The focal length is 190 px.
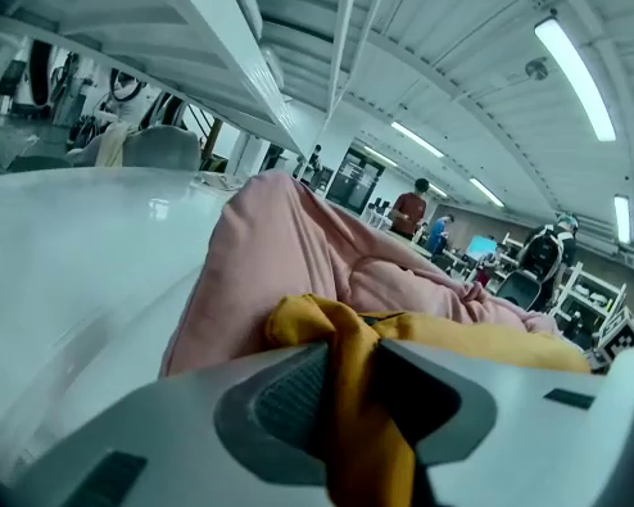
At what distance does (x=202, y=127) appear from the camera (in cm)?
368.1

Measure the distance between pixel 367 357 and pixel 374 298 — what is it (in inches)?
3.56

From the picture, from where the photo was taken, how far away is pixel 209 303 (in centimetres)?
10.2

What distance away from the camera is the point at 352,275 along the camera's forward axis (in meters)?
0.193

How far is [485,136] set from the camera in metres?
2.087

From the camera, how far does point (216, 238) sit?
0.385ft

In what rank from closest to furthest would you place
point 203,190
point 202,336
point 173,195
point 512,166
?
point 202,336
point 173,195
point 203,190
point 512,166

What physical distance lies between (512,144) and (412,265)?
3562 millimetres

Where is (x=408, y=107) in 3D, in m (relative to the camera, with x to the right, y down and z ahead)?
(1.575, -2.689, 2.736)

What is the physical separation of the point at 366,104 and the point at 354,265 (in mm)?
4590

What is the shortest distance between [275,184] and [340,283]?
10.5 centimetres

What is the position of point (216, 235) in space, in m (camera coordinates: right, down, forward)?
(-0.063, -0.011, 0.118)

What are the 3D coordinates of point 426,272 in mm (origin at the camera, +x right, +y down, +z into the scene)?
(133, 25, 212)

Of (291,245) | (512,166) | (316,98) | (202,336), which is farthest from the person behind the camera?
(512,166)

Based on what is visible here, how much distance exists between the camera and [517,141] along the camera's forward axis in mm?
1673

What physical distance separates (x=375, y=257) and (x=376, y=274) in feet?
0.073

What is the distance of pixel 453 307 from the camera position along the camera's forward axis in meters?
0.194

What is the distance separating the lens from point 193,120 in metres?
3.564

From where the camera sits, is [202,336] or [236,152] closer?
[202,336]

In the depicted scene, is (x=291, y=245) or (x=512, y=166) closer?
(x=291, y=245)

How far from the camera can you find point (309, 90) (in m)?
1.100

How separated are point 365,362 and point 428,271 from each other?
16.8 centimetres

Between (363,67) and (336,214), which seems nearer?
(336,214)
